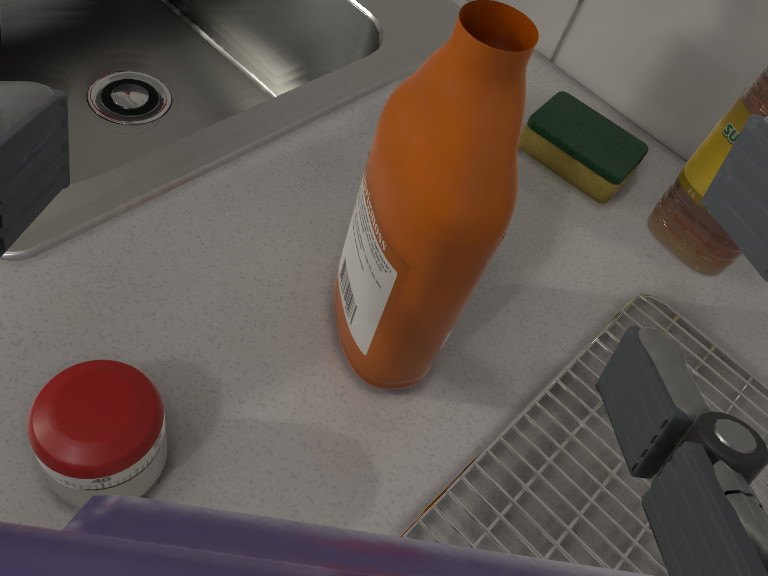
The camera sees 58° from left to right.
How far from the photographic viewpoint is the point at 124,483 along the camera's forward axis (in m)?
0.338

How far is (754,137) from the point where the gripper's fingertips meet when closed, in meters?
0.073

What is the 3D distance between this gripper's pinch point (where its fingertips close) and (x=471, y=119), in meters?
0.155

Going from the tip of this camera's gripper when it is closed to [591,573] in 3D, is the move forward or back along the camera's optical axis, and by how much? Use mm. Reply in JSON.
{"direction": "back", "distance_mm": 101}

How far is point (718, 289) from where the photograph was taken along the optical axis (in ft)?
1.826

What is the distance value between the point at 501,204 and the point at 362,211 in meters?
0.093

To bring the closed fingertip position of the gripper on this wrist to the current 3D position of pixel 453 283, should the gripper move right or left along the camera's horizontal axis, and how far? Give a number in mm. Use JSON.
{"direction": "right", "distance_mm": 35}

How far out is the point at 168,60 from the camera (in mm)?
826

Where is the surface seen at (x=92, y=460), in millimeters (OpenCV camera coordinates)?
(-134, 80, 316)

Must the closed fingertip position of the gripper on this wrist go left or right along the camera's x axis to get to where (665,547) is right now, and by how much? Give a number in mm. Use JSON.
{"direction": "right", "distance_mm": 55}

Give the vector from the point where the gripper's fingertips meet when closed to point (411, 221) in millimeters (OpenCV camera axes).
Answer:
(13, -13, 171)

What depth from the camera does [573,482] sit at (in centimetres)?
40.9

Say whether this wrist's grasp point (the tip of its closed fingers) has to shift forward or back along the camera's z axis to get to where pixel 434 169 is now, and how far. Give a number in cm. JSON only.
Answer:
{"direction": "forward", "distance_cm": 15.5}

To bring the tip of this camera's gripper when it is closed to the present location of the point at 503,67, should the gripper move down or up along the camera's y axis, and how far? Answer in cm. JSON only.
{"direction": "up", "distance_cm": 7.1}

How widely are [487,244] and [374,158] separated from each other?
0.250 ft

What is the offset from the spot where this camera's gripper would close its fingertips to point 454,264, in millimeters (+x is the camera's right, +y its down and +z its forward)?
(34, 6, 182)

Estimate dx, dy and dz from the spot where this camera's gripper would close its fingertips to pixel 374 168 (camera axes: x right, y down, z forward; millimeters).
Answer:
(-5, -43, 204)

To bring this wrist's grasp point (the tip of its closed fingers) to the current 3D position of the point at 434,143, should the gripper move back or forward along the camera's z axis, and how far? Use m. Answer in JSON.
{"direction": "forward", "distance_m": 0.153}

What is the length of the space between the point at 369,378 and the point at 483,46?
22.3 cm

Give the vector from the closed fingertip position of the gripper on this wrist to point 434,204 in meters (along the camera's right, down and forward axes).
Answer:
(0.023, -0.019, 0.158)
